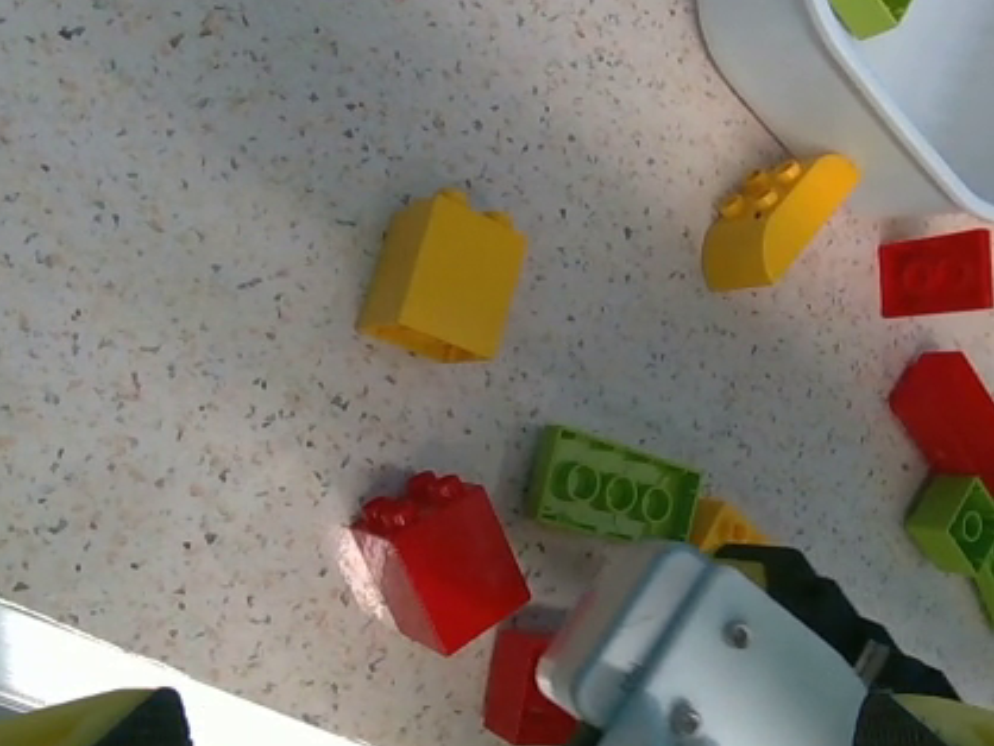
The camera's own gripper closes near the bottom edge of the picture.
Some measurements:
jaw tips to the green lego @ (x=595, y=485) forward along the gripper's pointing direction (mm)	193
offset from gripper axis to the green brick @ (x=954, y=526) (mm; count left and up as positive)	[-184, -153]
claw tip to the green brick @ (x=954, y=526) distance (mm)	355
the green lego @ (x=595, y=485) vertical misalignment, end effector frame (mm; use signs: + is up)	-91
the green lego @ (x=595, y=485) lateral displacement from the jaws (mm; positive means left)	-24
